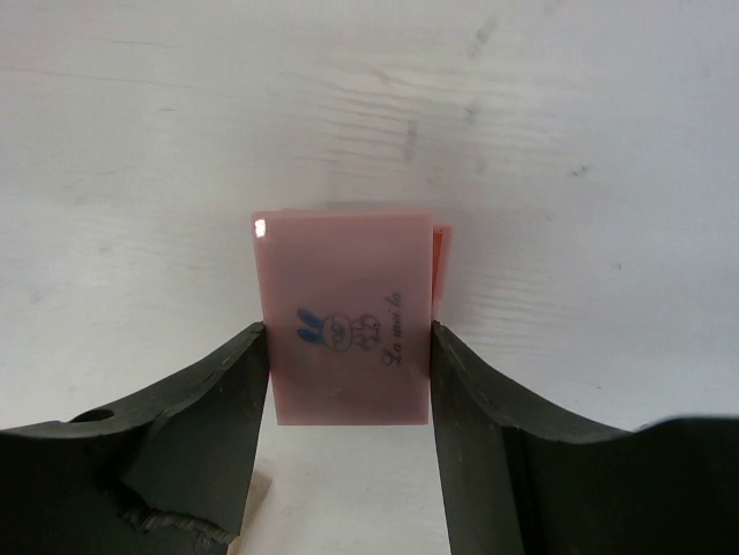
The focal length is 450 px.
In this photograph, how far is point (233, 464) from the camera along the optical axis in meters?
0.107

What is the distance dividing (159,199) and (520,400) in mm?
169

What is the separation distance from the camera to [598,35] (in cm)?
15.5

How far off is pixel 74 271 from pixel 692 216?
0.854 feet

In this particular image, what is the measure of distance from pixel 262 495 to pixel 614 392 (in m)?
0.174

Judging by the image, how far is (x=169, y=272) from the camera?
20.0 centimetres

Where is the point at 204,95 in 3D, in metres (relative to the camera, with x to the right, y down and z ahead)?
(-0.065, -0.074, 0.176)

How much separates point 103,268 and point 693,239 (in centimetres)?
24.7

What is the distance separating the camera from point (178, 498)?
77 mm

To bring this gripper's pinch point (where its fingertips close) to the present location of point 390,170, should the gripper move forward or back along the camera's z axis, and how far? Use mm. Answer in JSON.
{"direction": "forward", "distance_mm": 27}

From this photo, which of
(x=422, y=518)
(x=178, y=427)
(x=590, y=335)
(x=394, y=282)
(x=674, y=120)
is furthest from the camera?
(x=422, y=518)

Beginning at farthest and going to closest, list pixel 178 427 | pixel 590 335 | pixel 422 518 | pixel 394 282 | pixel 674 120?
1. pixel 422 518
2. pixel 590 335
3. pixel 674 120
4. pixel 394 282
5. pixel 178 427

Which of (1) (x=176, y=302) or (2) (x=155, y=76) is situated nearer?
(2) (x=155, y=76)

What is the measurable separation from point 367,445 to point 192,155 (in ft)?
0.494

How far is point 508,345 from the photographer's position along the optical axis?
0.627 ft

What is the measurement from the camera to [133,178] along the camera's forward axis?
19.0 centimetres

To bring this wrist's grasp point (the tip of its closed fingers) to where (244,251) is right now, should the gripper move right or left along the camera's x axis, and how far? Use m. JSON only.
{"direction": "left", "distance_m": 0.047}

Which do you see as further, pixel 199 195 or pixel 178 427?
pixel 199 195

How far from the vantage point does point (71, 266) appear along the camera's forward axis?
0.206m

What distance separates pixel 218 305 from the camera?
202 millimetres

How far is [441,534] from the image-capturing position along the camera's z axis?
22.4cm

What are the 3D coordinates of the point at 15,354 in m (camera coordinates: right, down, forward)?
(-0.177, 0.035, 0.224)

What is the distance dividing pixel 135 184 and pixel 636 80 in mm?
198

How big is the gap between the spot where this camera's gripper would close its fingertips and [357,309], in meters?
0.016

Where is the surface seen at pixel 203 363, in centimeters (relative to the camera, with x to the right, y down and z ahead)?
(-3.9, 1.9, 10.6)

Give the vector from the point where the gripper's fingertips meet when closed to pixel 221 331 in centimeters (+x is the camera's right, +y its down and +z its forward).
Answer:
(-6.2, 0.5, 5.7)
